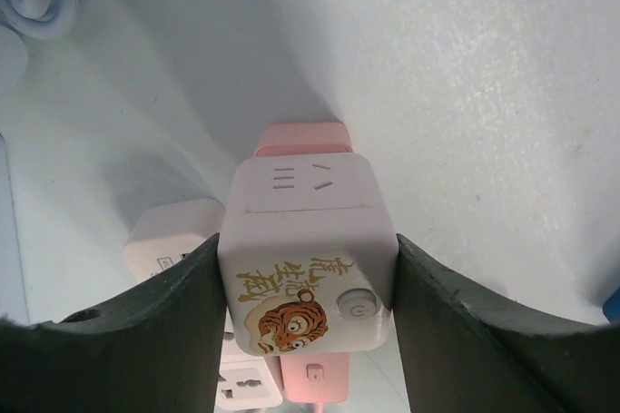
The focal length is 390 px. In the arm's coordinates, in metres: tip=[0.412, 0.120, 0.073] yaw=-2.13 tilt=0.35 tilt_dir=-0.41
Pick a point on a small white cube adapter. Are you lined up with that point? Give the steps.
Small white cube adapter: at (307, 247)
Where the gripper would land: (310, 241)
Error right in the image ≈ 0.000 m
Error up in the image ≈ 0.019 m
Image right, in the arm's axes = (cos(yaw), sin(yaw)) = (cos(-2.13), sin(-2.13)) = (-0.531, -0.848)
Image up, in the arm's axes = (-sin(yaw), cos(yaw)) = (0.848, -0.531)
Move = error right × image right + error up × image up = 0.000 × (-0.531, -0.848) + 0.019 × (0.848, -0.531) = (0.016, -0.010) m
New position = tip + move = (0.412, 0.120) + (0.016, -0.010) = (0.428, 0.110) m
Distance to move = √(0.016² + (-0.010)²) = 0.019 m
Lined up (within 0.02 m)? 0.019 < 0.02, so yes
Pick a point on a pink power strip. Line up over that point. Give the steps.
Pink power strip: at (315, 372)
Where the gripper would land: (310, 241)
Error right in the image ≈ 0.000 m
Error up in the image ≈ -0.136 m
Image right, in the arm's axes = (cos(yaw), sin(yaw)) = (cos(-2.13), sin(-2.13)) = (-0.531, -0.848)
Image up, in the arm's axes = (-sin(yaw), cos(yaw)) = (0.848, -0.531)
Move = error right × image right + error up × image up = 0.000 × (-0.531, -0.848) + (-0.136) × (0.848, -0.531) = (-0.115, 0.072) m
New position = tip + move = (0.412, 0.120) + (-0.115, 0.072) = (0.297, 0.192) m
Distance to move = √((-0.115)² + 0.072²) = 0.136 m
Lined up to begin with (within 0.02 m)? 0.136 ≥ 0.02, so no
